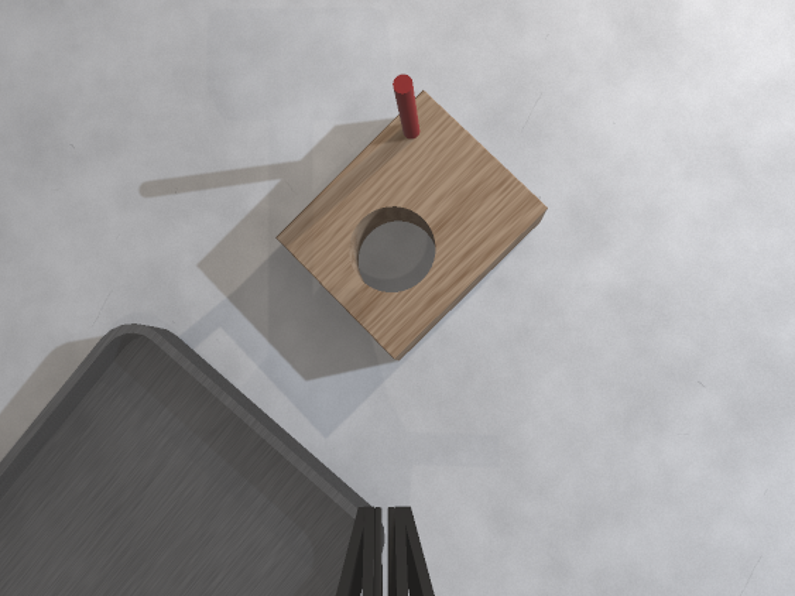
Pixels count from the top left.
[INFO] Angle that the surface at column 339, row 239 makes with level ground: 0 deg
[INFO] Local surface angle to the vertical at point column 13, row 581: 90 deg
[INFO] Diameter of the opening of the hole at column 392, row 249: 3.9 cm
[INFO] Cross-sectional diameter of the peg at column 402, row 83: 0.8 cm
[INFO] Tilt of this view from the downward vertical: 8 deg
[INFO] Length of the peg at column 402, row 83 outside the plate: 4.9 cm
